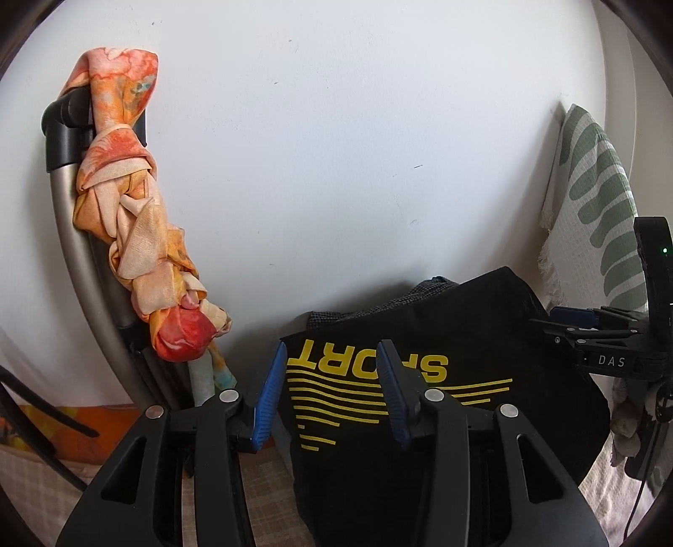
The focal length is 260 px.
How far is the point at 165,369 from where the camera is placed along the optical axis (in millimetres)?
137

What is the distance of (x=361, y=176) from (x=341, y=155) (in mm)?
25

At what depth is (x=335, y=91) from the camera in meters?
0.142

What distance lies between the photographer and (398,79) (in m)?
0.150

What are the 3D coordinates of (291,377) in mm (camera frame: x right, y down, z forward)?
(-30, 74, 183)

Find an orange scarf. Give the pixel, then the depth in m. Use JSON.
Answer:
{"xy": [135, 219], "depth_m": 0.084}

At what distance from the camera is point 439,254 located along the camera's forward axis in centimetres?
27.6

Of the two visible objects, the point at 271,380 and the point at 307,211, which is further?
the point at 307,211

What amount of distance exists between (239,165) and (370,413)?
190 mm

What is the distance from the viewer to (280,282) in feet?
0.699

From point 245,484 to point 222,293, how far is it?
0.596 feet

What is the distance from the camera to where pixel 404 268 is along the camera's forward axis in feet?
0.869

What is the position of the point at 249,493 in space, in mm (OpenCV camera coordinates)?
(-75, 197, 167)

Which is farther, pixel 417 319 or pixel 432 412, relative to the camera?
pixel 417 319

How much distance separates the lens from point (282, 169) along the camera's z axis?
162 millimetres

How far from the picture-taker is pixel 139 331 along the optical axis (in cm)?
11.4

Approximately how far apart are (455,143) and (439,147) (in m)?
0.022

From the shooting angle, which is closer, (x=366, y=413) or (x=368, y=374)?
(x=366, y=413)
